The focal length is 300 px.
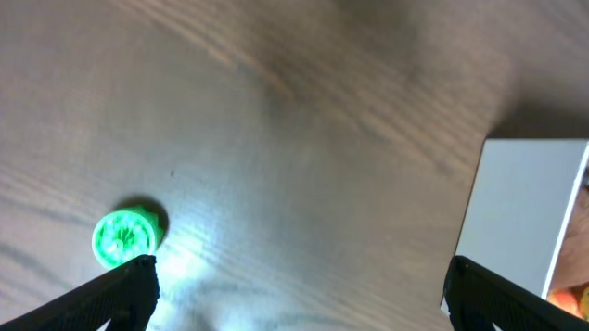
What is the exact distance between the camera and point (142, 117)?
0.880 feet

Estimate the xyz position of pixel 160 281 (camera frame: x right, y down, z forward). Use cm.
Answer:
(-12.6, 10.9, 28.2)

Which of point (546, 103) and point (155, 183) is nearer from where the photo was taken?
point (155, 183)

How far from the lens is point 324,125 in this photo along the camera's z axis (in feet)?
0.950

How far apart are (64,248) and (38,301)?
0.174 ft

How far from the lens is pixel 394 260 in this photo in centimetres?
31.1

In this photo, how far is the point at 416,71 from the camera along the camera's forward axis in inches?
11.66

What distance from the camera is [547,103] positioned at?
318mm

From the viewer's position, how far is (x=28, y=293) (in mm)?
269

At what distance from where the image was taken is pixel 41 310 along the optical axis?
0.205 feet

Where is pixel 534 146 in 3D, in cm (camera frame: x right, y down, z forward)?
(20.5, -1.7, 25.2)

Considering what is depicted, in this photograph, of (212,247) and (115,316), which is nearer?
(115,316)

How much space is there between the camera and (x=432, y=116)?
0.302m

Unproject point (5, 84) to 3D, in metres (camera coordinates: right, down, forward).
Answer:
(-0.242, -0.068, 0.253)

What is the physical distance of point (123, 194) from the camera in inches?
10.70

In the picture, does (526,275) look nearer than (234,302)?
Yes

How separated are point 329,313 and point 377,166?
159mm

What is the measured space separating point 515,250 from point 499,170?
7.9cm

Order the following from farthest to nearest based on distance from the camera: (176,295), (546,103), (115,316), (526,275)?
(546,103) > (176,295) > (526,275) > (115,316)

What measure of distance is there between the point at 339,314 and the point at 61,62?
348 millimetres

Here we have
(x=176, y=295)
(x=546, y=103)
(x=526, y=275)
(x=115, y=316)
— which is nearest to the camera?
(x=115, y=316)

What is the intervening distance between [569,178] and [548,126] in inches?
5.44

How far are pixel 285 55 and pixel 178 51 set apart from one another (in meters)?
0.095
